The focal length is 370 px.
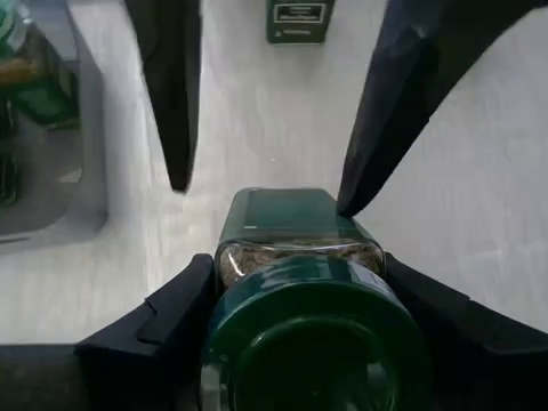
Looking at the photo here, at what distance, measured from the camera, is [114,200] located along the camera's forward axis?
0.314 metres

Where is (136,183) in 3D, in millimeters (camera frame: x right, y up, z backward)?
(-121, 19, -319)

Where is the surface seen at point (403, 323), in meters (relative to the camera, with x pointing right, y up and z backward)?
(0.023, -0.021, -0.065)

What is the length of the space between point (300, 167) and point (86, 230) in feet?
0.605

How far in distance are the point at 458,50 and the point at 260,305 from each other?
7.5 centimetres

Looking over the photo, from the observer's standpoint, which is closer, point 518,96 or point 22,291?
point 22,291

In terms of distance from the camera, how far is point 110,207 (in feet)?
1.024

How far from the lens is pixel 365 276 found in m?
0.070

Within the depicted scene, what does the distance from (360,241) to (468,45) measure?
0.174 ft

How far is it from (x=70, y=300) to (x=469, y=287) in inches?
12.94

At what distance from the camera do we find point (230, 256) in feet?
0.290

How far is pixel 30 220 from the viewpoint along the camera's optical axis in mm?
304

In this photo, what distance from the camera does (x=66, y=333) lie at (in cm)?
28.3

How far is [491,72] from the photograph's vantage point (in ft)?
1.209

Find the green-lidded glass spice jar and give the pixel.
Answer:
[306, 299]

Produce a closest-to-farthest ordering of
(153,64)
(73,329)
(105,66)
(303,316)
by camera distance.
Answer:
(303,316), (153,64), (73,329), (105,66)

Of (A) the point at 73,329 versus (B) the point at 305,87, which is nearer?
(A) the point at 73,329

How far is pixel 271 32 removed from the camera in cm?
34.9
